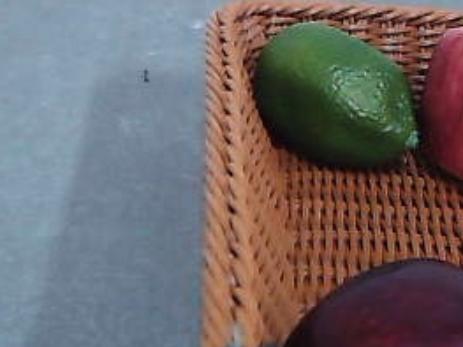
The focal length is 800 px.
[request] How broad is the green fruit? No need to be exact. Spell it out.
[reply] Six centimetres.
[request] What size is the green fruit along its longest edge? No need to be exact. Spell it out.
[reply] Eight centimetres.
